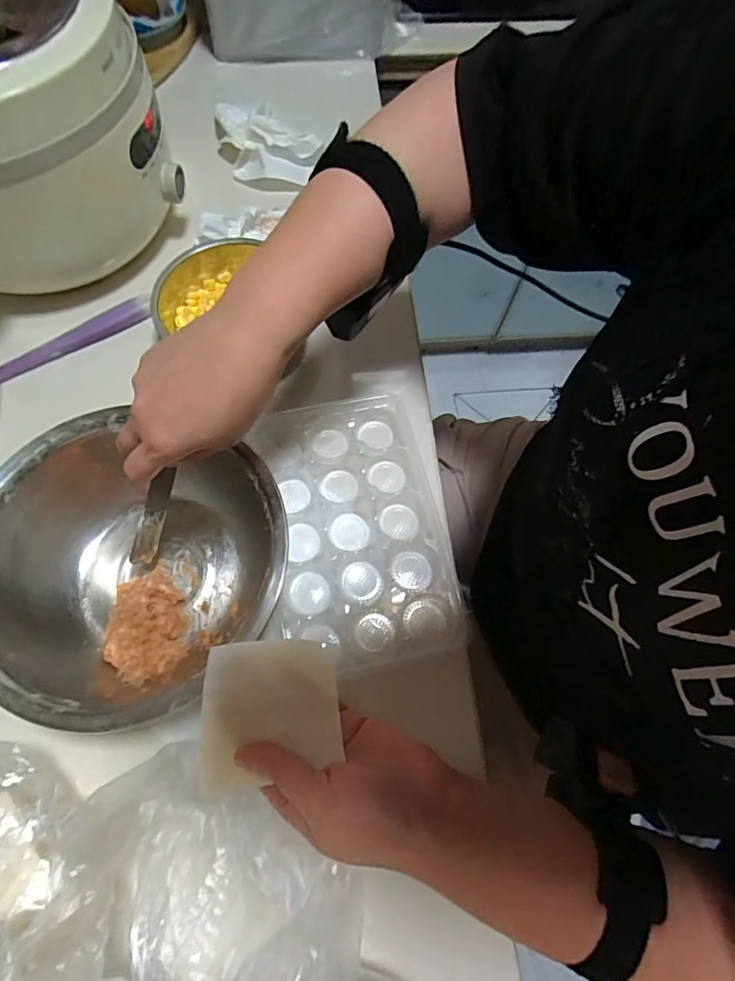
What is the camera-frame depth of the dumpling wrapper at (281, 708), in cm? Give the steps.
Edge pixels: (258, 641), (258, 788)
Physical size across the line of sight: about 8.5 cm
Size in the image = 788 - 641 = 147 px
Focal length: about 500 px
Distance = focal length * physical size / size in the image = 500 * 8.5 / 147 = 28.9 cm
